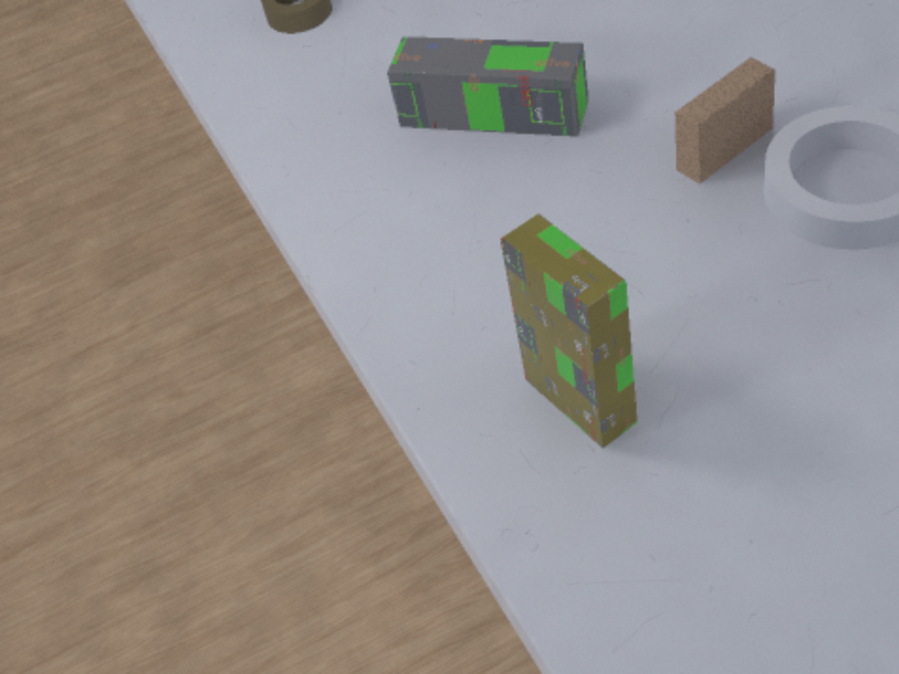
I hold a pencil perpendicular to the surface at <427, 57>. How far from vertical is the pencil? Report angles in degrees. ~0°
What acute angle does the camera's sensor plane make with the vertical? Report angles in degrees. ~49°
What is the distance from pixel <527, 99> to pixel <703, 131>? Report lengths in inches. ~5 inches
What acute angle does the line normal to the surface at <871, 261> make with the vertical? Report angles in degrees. ~0°
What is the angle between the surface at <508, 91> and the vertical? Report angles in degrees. ~0°
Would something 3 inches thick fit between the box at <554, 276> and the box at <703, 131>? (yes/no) yes
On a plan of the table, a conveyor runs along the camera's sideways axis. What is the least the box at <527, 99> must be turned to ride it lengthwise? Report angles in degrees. ~14°
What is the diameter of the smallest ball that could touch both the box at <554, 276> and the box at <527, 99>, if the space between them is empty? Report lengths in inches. ~8 inches
